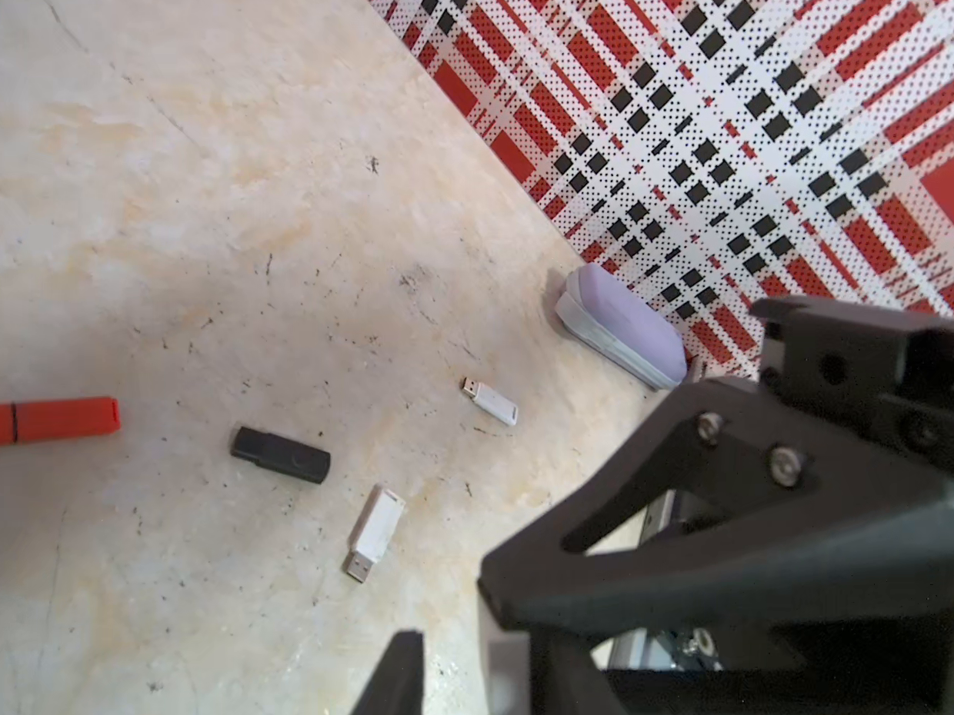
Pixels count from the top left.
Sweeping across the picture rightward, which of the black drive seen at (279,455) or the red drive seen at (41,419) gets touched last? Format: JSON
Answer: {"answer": "the black drive"}
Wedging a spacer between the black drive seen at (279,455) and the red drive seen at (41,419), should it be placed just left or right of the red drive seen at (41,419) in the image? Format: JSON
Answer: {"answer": "right"}
